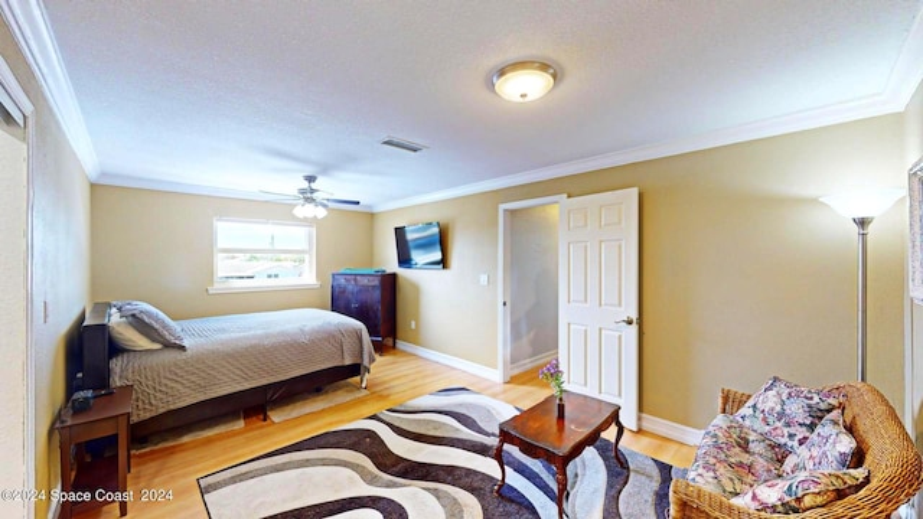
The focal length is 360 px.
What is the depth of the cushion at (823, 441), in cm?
142.1
